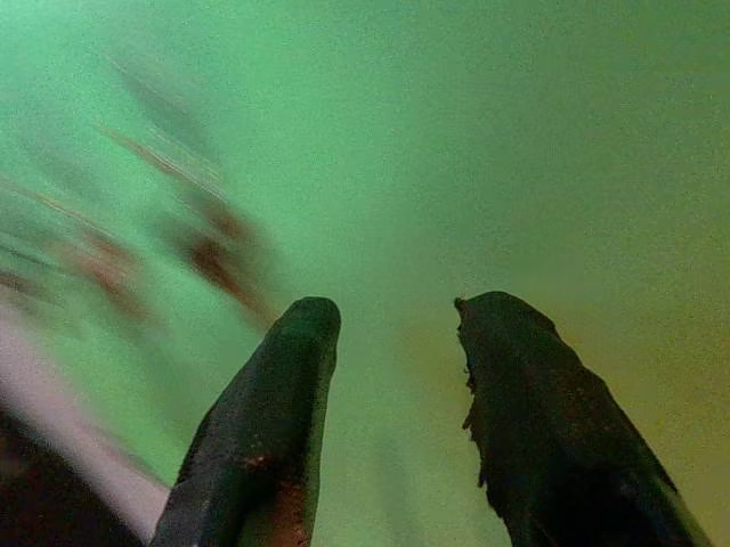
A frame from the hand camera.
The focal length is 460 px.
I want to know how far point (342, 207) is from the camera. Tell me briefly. About 13.0 cm from the camera.
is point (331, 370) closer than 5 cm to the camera nope
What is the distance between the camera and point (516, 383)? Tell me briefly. Looks like 7.3 cm.
